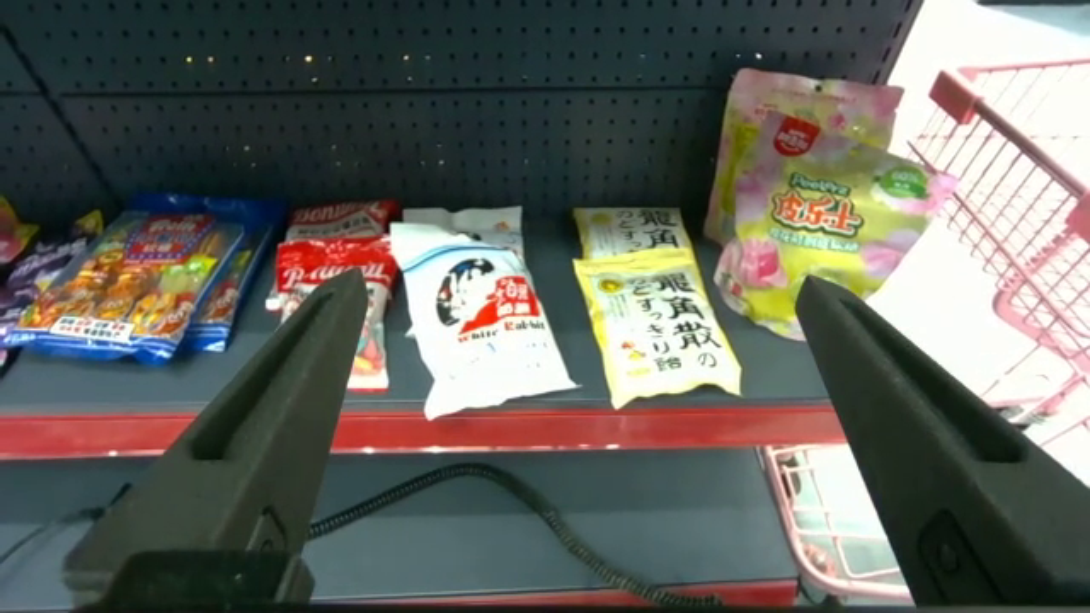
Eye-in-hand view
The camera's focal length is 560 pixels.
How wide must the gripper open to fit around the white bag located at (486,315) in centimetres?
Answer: ~11.4 centimeters
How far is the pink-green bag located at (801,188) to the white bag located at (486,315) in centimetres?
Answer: ~29.1 centimeters
